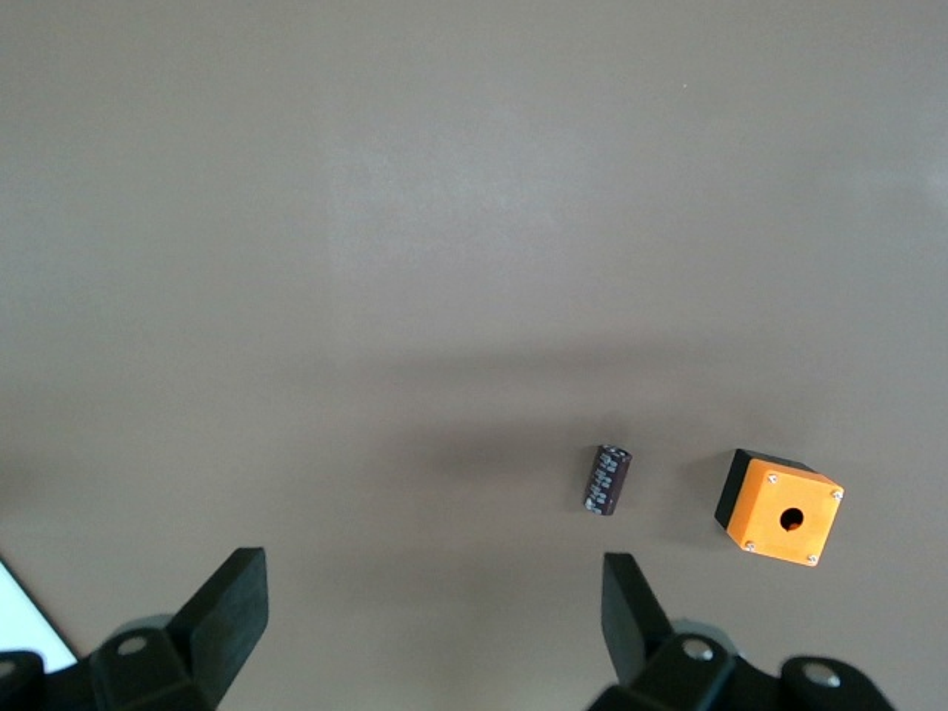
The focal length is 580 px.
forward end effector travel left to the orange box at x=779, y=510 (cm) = 32.5
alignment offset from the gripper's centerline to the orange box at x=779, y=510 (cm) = 28.1 to the right and 11.3 down
